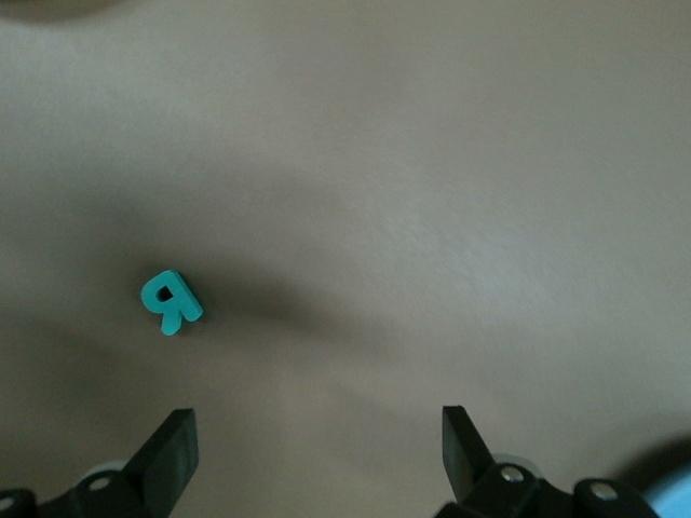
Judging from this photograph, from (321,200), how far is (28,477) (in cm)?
25.2

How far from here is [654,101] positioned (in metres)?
0.254

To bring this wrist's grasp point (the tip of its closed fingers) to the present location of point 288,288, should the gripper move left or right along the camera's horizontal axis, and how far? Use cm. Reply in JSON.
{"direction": "left", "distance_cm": 2.5}

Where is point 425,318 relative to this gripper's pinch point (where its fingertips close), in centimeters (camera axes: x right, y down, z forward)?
(6.0, -2.3, 9.7)

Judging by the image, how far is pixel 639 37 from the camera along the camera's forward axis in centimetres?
25.0

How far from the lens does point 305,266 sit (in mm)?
255

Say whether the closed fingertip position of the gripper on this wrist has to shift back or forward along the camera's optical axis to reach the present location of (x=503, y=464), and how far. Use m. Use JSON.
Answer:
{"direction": "back", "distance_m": 0.054}

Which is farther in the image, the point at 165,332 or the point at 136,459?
the point at 165,332

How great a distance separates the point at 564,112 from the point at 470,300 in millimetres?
128

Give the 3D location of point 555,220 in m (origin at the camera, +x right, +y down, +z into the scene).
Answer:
(0.129, -0.025, 0.259)

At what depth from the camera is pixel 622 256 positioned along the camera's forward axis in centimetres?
26.3

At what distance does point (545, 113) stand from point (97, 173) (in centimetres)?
27.1

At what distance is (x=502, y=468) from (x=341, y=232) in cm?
16.9

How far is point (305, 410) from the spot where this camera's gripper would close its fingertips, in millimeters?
106

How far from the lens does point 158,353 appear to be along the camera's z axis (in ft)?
0.841

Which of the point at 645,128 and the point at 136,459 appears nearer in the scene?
the point at 136,459

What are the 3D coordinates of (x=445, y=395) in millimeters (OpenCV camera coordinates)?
(62, 86, 266)

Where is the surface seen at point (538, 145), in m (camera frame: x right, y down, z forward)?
(0.116, -0.071, 0.254)

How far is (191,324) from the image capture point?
0.256m

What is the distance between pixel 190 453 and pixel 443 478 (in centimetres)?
18.9

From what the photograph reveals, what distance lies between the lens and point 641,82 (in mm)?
253

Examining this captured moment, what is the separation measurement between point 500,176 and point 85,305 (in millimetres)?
265

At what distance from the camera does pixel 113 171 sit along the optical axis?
0.807 ft

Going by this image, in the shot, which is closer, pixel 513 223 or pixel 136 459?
pixel 136 459

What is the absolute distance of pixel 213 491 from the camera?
10.44 inches
